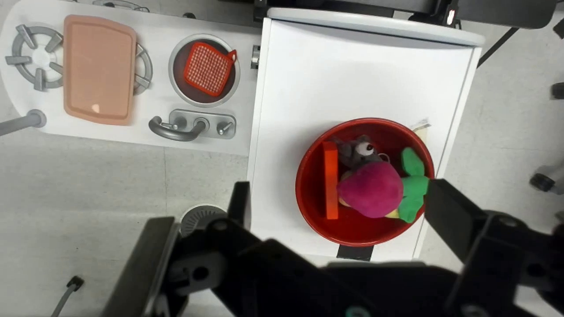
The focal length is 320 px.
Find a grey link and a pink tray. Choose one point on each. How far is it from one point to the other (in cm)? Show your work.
Grey link: pixel (213, 267), depth ≈ 11.4 cm
Pink tray: pixel (99, 70), depth ≈ 72.3 cm
Gap across the image ≈ 44.9 cm
Depth gap = 72.3 − 11.4 = 60.9 cm
Distance = √(gap across the image² + depth gap²) = √(44.9² + 60.9²) = 75.7 cm
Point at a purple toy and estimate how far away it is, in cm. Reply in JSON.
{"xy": [372, 189], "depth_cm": 32.9}
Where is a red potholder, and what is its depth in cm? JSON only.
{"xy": [208, 70], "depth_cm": 76.9}
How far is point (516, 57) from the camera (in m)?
1.202
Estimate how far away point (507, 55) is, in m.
1.199
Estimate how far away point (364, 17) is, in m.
0.321
